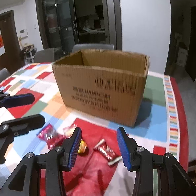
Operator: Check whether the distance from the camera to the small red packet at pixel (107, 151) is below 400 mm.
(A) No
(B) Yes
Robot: B
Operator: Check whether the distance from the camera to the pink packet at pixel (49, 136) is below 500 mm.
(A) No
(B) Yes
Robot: B
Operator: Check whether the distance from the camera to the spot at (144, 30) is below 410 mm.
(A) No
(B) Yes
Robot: A
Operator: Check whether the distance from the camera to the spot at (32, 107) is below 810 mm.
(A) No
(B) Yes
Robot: B
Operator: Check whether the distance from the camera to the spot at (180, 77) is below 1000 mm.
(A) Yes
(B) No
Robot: B
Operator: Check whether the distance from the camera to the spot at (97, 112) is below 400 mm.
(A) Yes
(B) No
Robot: A
